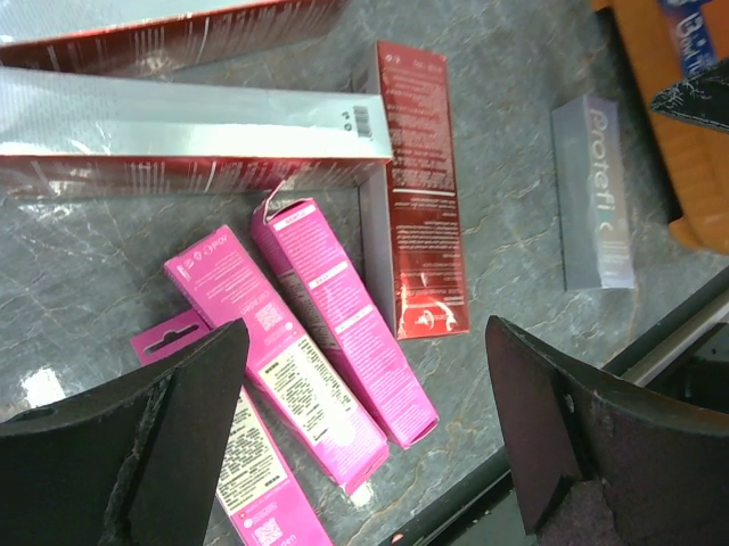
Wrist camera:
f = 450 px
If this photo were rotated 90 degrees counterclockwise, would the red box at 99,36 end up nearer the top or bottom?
bottom
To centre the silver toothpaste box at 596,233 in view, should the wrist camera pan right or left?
right
